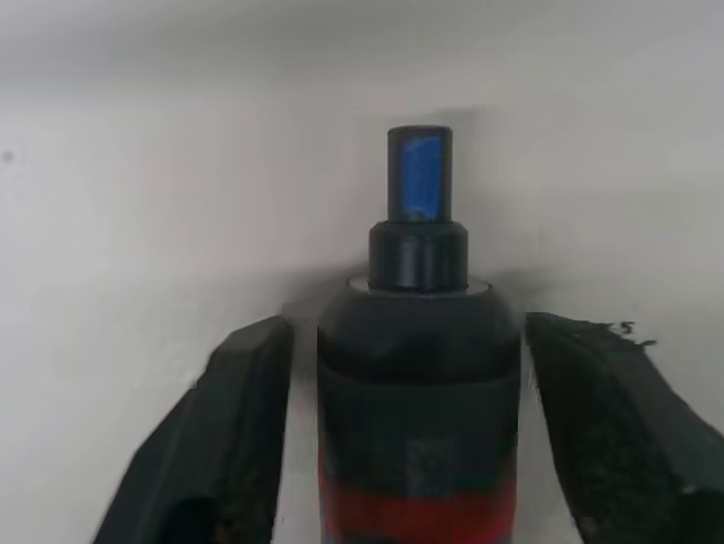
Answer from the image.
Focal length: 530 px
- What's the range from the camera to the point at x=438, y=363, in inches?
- Somewhere near 3.2 inches.
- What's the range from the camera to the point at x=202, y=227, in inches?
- The point at x=202, y=227 sits about 4.1 inches away.
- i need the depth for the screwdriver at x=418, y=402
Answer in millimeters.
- 81 millimeters, roughly.
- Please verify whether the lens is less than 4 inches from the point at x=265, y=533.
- yes
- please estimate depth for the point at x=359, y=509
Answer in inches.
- It's roughly 3.4 inches from the lens.
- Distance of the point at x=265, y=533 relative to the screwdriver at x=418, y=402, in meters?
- About 0.031 meters apart.
